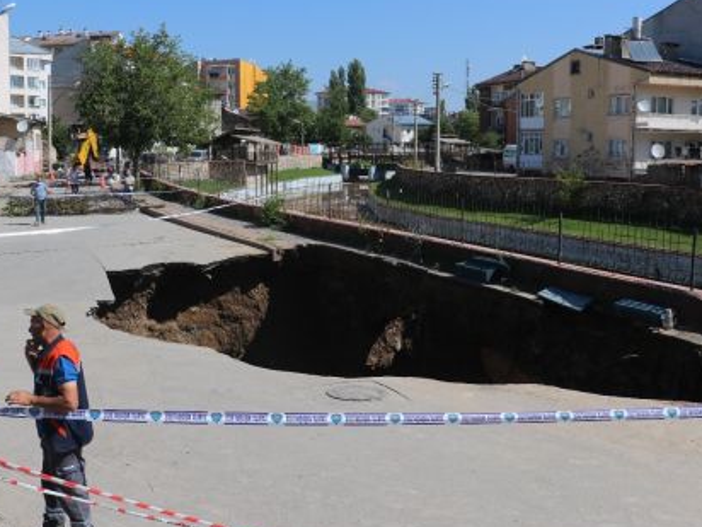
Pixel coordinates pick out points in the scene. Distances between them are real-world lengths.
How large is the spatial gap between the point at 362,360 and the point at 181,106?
926 inches

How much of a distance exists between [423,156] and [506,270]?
6278 cm

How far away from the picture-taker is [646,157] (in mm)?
51058

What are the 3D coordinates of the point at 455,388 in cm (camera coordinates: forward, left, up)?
(1064, -119, -142)

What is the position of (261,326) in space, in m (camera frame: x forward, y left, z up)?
(20.35, 1.97, -1.39)

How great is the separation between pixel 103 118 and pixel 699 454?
35.3 meters

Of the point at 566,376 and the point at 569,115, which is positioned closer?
the point at 566,376

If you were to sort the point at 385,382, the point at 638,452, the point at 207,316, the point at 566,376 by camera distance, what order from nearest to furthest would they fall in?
the point at 638,452
the point at 385,382
the point at 566,376
the point at 207,316

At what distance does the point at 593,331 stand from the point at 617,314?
65 centimetres

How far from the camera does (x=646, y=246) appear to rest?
19.7 m

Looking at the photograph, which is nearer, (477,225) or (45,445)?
(45,445)

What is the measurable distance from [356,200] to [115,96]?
1497 centimetres

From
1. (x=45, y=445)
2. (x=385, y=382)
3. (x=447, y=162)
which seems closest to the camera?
(x=45, y=445)

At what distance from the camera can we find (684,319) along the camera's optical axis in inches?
554

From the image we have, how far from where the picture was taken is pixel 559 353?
51.7ft

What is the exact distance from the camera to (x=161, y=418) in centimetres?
551

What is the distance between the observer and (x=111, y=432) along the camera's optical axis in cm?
811

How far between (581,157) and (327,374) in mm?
35604

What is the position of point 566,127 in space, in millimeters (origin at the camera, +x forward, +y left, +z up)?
(55307, -12745, 8076)

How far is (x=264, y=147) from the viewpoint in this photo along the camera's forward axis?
224 ft

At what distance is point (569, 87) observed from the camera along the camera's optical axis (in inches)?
2162

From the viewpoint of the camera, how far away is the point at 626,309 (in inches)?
569

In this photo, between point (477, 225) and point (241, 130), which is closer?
point (477, 225)
